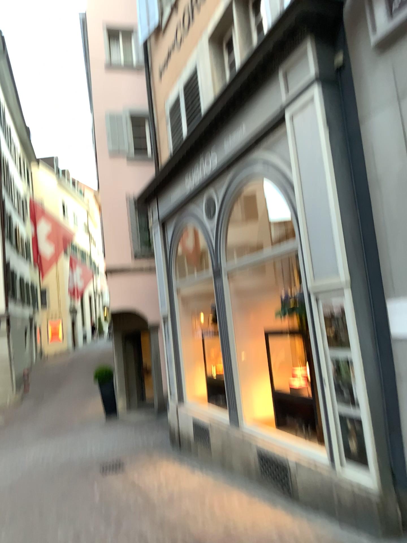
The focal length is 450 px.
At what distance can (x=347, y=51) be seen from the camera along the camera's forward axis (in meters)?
3.74

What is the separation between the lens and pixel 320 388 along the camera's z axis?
3906 millimetres

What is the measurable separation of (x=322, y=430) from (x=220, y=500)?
140 cm

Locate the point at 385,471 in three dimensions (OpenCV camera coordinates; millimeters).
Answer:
(1401, 1568, 3443)

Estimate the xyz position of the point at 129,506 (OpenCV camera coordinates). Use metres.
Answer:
(-0.76, 2.51, 4.69)

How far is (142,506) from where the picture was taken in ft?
15.3

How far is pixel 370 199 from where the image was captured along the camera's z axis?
142 inches

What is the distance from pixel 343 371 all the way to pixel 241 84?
297cm

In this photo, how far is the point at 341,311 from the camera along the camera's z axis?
3.72 metres

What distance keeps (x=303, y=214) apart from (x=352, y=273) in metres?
0.77

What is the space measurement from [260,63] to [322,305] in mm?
2374

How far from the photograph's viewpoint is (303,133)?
13.1ft

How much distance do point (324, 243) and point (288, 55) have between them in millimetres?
1779

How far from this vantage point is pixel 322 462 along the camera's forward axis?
13.6 feet

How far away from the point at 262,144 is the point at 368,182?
1376 millimetres

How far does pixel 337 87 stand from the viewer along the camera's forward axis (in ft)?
12.5

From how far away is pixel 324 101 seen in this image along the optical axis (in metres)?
3.78

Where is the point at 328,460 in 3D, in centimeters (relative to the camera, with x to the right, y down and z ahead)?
(112, 173, 402)
